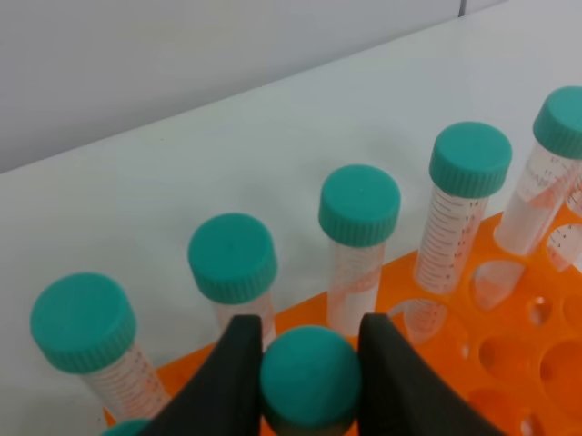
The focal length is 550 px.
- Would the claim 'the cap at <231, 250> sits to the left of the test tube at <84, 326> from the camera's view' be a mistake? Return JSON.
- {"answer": "yes"}
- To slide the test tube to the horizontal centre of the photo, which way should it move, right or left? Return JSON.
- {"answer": "right"}
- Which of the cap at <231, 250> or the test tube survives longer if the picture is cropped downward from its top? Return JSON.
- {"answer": "the test tube"}
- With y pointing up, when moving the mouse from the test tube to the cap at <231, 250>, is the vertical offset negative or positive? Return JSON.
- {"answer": "positive"}
